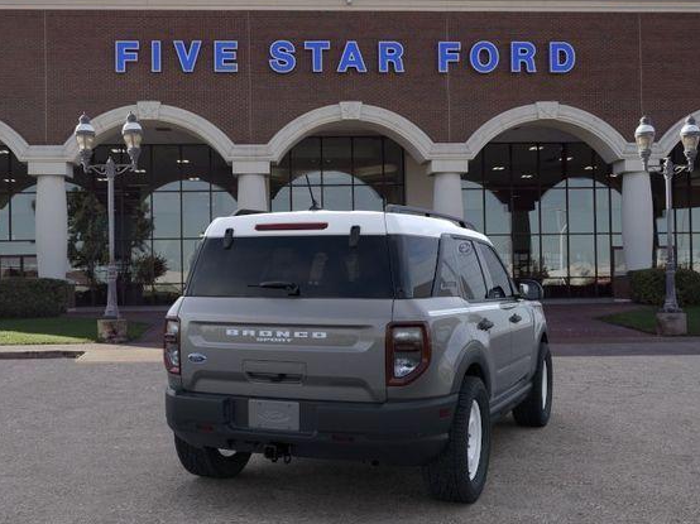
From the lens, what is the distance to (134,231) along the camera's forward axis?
1136 inches

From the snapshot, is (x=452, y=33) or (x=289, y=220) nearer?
(x=289, y=220)

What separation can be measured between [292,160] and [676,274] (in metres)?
15.2

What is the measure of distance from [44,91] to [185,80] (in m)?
4.66

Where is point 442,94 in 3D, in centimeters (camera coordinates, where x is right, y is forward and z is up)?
(320, 2418, 580)

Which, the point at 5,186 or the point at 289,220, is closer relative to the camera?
the point at 289,220

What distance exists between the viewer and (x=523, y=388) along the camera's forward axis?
6.53 meters

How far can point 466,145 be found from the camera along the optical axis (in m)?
24.0

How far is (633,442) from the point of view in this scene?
21.6ft

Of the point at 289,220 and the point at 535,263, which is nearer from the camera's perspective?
the point at 289,220

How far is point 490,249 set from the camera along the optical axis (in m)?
6.48

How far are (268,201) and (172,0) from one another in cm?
798

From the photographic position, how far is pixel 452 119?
24115 millimetres

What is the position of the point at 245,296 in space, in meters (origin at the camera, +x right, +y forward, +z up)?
(-0.71, 4.72, -0.23)

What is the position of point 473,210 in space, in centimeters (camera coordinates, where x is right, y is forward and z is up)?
(527, 2990, 221)

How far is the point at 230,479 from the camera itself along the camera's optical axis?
5.42m

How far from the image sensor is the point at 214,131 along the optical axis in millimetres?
23443

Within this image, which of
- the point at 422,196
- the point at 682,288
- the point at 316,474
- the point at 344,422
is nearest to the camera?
the point at 344,422

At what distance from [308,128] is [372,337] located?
20165 mm

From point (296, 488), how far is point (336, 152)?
24626mm

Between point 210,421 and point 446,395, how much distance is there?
156cm

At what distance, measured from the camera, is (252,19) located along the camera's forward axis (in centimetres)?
2392

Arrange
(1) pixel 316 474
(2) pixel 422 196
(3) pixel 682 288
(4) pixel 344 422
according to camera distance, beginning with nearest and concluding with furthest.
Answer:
(4) pixel 344 422
(1) pixel 316 474
(3) pixel 682 288
(2) pixel 422 196
